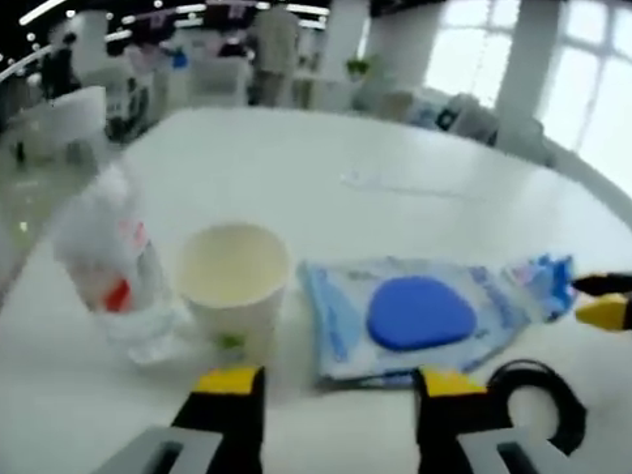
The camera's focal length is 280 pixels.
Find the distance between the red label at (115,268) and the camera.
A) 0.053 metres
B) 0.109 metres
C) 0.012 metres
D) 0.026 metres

B

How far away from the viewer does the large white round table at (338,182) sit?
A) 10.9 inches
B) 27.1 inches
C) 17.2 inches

C

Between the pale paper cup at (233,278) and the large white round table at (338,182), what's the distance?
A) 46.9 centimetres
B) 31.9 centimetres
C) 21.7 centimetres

B

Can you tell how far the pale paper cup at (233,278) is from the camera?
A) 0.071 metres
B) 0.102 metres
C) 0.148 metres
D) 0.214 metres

C

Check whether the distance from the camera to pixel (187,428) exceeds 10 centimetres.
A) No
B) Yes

A

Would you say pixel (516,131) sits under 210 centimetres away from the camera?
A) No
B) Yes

B

